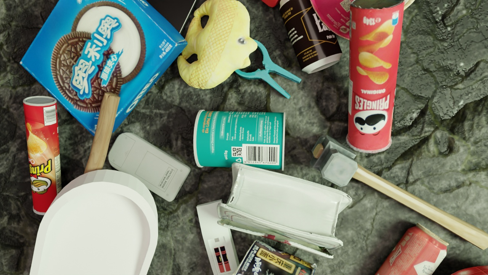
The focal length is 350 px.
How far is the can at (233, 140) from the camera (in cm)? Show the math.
Edge pixels: (193, 139), (285, 142)
Actual span across the view: about 15.7 cm
Span in pixels = sqrt((285 - 193)^2 + (142 - 139)^2) = 92 px
Distance = focal length * actual span / span in pixels = 350 * 15.7 / 92 = 59.7 cm
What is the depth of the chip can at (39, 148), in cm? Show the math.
Edge pixels: (32, 96), (43, 214)
Actual span across the view: about 21.5 cm
Span in pixels = sqrt((43 - 32)^2 + (214 - 96)^2) = 119 px
Distance = focal length * actual span / span in pixels = 350 * 21.5 / 119 = 63.2 cm
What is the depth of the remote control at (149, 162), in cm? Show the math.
Edge pixels: (112, 144), (181, 186)
Actual span across the view: about 15.2 cm
Span in pixels = sqrt((181 - 112)^2 + (186 - 144)^2) = 81 px
Distance = focal length * actual span / span in pixels = 350 * 15.2 / 81 = 65.7 cm
